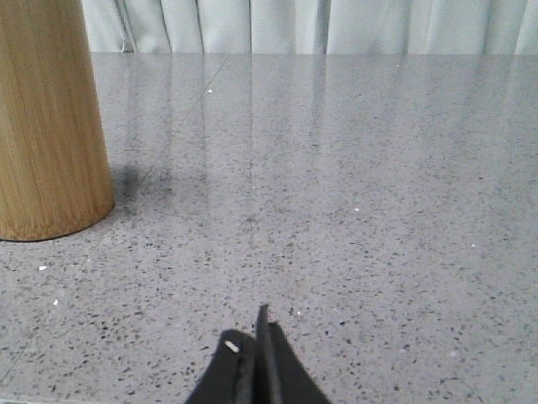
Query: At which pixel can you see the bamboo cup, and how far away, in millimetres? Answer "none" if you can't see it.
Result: x=26, y=121, 252 mm
